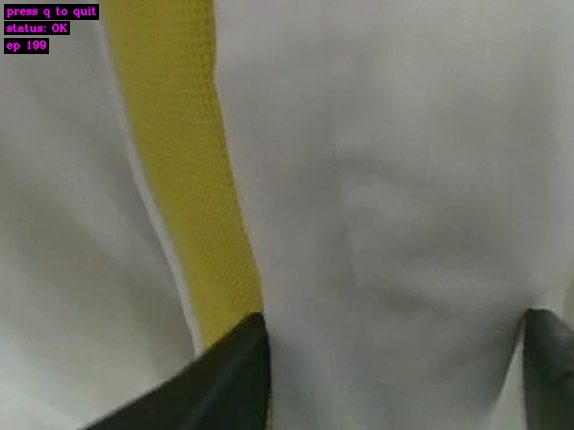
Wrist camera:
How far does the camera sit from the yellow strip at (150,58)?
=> 14.2 cm
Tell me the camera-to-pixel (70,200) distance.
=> 18.6 cm
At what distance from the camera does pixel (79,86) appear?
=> 18.4 cm
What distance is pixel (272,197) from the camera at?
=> 13.4 cm
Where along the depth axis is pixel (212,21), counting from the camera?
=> 12.8 cm
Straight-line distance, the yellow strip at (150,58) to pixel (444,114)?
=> 5.1 cm
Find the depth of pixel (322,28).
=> 12.8 cm
